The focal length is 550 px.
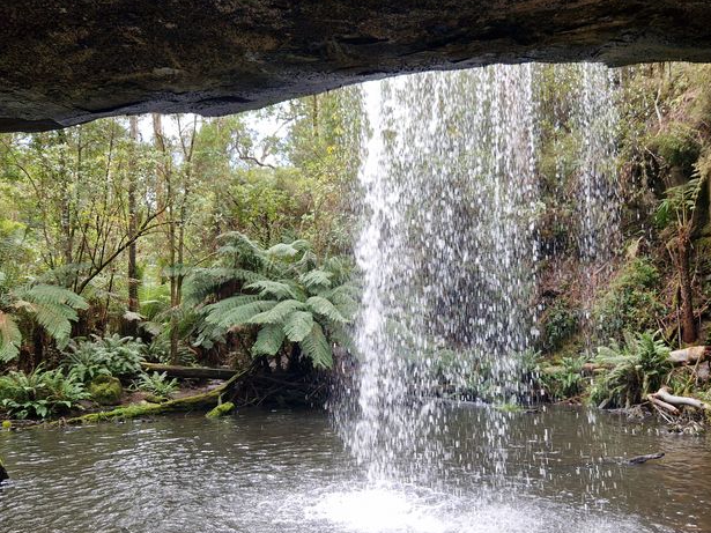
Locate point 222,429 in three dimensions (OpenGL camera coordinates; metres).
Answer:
(-1.94, -2.40, -8.02)

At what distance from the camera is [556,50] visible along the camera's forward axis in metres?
2.20

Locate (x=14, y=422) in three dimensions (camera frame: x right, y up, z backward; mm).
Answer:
(-5355, -2482, -8836)

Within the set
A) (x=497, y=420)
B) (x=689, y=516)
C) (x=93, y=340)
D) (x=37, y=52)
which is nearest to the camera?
(x=37, y=52)

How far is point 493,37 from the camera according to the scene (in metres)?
2.05

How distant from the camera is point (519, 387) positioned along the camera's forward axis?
10404 mm

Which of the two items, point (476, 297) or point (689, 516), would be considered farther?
point (476, 297)

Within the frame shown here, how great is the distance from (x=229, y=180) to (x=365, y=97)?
4139 mm

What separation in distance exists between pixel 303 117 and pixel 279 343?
35.9 feet

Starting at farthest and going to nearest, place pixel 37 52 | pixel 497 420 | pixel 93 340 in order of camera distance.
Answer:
pixel 93 340 > pixel 497 420 > pixel 37 52

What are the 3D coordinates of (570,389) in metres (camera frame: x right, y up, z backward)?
(4.06, -2.32, -9.98)

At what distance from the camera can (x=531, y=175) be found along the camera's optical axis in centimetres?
1353

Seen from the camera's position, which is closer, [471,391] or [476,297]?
[471,391]

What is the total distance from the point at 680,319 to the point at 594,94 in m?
6.35

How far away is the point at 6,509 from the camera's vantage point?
4529 mm

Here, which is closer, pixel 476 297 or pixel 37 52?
pixel 37 52

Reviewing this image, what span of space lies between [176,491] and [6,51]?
410cm

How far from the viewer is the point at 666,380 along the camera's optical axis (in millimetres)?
8464

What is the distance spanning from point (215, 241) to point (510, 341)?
801cm

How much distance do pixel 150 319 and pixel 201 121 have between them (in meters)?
6.19

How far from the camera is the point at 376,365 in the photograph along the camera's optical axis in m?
10.3

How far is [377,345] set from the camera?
10.1m

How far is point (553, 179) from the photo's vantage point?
13435 mm
